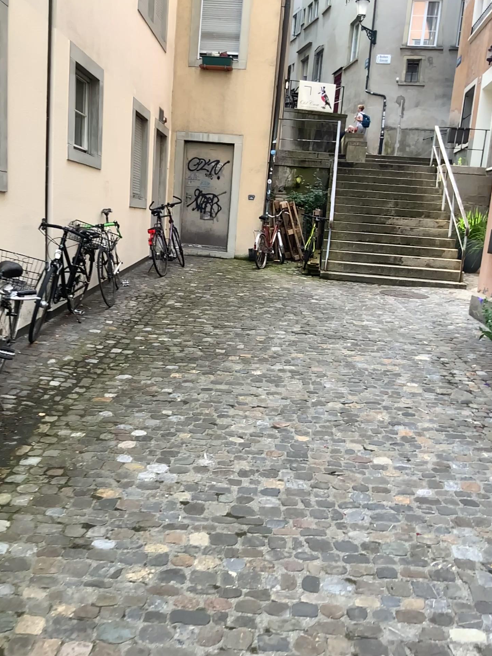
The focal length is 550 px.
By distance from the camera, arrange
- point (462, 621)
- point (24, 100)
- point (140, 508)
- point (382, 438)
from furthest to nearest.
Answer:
point (24, 100), point (382, 438), point (140, 508), point (462, 621)

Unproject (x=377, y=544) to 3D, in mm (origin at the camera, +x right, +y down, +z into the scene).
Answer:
(577, 947, 2420)

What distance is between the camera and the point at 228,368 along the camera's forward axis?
4.52 meters

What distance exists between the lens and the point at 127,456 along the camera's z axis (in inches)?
120

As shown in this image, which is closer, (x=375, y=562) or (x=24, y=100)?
(x=375, y=562)

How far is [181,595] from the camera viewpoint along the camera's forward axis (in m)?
2.08

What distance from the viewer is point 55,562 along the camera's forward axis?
2221 millimetres

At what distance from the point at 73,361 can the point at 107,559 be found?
2.43m

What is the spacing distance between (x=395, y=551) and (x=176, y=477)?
1.13 m

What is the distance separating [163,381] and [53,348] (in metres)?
1.18

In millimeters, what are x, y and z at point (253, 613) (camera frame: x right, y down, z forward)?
(29, 1042, 2017)

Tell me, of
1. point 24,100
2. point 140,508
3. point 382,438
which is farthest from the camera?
point 24,100

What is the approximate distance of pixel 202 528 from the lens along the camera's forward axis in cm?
246

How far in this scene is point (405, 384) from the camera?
172 inches

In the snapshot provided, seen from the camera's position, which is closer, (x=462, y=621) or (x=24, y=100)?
(x=462, y=621)

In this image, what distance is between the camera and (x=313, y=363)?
187 inches

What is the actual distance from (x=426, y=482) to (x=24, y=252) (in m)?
3.76

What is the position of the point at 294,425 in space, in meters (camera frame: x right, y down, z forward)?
(0.32, 0.63, 3.54)

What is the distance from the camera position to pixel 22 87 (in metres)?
4.75

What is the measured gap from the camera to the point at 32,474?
282cm

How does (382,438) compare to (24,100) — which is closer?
(382,438)

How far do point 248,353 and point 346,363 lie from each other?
87 cm

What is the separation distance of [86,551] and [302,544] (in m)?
0.91
